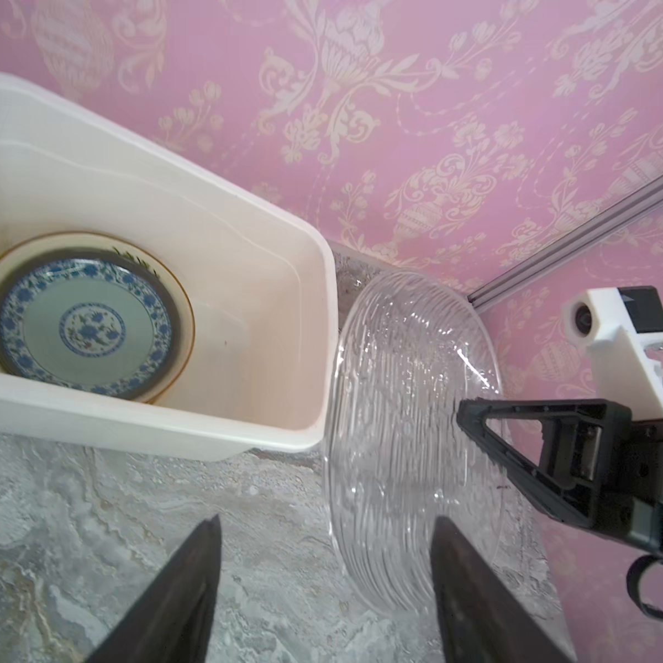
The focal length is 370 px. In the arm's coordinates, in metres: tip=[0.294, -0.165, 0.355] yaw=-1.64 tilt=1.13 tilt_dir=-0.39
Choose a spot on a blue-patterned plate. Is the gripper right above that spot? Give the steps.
Blue-patterned plate: at (82, 311)
Going straight down, the gripper lands at: (109, 570)
Offset right in the picture ≈ -0.086 m
Offset up in the picture ≈ 0.200 m
Picture right, in the arm's axes = (cos(yaw), sin(yaw)) = (cos(-1.64), sin(-1.64)) = (-0.069, -0.998)
Picture up, in the arm's axes = (-sin(yaw), cos(yaw)) = (0.998, -0.069)
Move = offset right × picture right + offset up × picture up = -0.086 × (-0.069, -0.998) + 0.200 × (0.998, -0.069) = (0.206, 0.072) m
New position = tip + move = (0.294, -0.165) + (0.206, 0.072) = (0.500, -0.093) m
Distance to move = √(0.206² + 0.072²) = 0.218 m
Lined up (within 0.02 m)? 0.218 ≥ 0.02, so no
